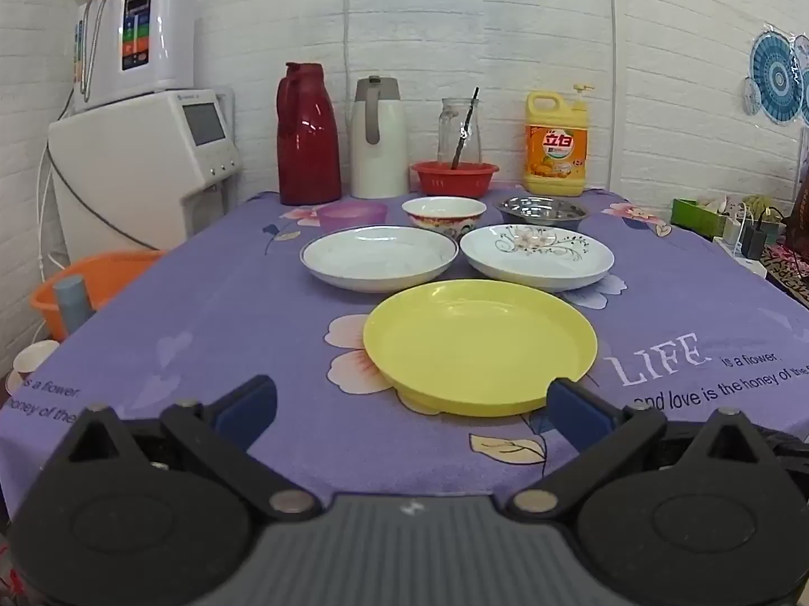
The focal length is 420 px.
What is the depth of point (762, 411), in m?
0.22
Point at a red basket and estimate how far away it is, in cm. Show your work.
Location: (469, 181)
Edges: (419, 178), (490, 181)
Size in pixels = sqrt((490 - 419)^2 + (181 - 178)^2) = 71 px
Actual size: about 14.5 cm
Distance from the camera = focal length * actual size / size in pixels = 420 * 14.5 / 71 = 85.8 cm
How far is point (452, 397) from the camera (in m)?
0.27
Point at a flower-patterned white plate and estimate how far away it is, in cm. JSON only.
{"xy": [549, 259], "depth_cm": 49.8}
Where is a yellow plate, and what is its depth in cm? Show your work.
Location: (466, 347)
Edges: (365, 348), (596, 348)
Size in pixels = 596 - 365 = 231 px
Actual size: about 17.4 cm
Distance from the camera = focal length * actual size / size in pixels = 420 * 17.4 / 231 = 31.6 cm
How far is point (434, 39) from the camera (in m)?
0.86
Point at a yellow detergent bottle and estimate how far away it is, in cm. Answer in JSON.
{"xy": [559, 128], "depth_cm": 83.7}
